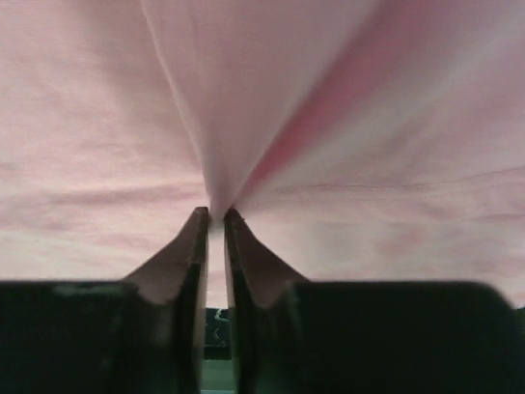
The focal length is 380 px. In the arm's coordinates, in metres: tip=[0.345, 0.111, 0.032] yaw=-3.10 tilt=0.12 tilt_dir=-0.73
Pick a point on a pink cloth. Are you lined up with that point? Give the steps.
Pink cloth: pixel (342, 70)
Going straight down, the gripper lands at: (219, 182)
Gap right in the image ≈ 0.039 m
Gap up in the image ≈ 0.056 m
Image right, in the arm's axes = (cos(yaw), sin(yaw)) = (cos(-3.10), sin(-3.10)) = (-0.999, -0.042)
Image up, in the arm's axes = (-sin(yaw), cos(yaw)) = (0.042, -0.999)
Move = gap right × image right + gap up × image up = 0.039 × (-0.999, -0.042) + 0.056 × (0.042, -0.999) = (-0.037, -0.058) m
Goal = tip + move = (0.345, 0.111) + (-0.037, -0.058) = (0.308, 0.053) m
Length of the move = √((-0.037)² + (-0.058)²) = 0.069 m
Lined up (within 0.02 m)? 0.069 ≥ 0.02, so no
